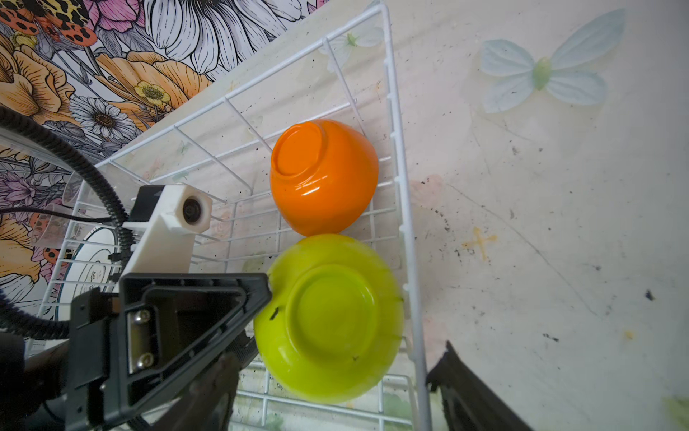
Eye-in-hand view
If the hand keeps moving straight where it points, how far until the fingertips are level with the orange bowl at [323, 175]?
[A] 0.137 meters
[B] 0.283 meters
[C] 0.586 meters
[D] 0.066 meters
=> [A] 0.137 meters
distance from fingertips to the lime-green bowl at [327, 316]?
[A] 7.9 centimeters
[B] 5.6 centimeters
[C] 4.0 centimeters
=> [C] 4.0 centimeters
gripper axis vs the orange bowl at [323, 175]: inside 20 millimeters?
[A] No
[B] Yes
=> [A] No
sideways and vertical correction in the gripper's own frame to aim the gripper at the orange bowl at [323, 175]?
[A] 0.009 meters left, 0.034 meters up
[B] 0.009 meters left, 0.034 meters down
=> [A] 0.009 meters left, 0.034 meters up
